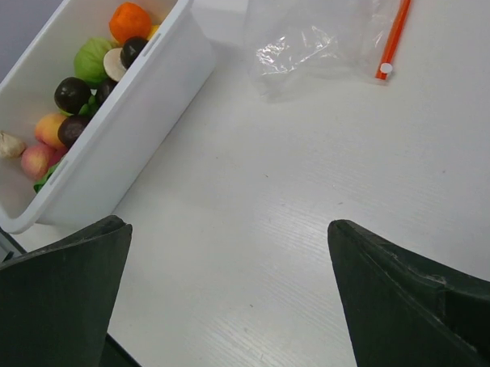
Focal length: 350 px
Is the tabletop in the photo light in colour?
Yes, the tabletop is a pale white or grey.

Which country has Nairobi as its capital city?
Kenya.

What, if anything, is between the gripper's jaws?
Nothing is being held; the jaws are open and empty.

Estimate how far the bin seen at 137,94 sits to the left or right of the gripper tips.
left: 5.2 inches

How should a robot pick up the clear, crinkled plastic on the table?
Pinch a raised fold gently.

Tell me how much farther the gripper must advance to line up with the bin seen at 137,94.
12.6 inches

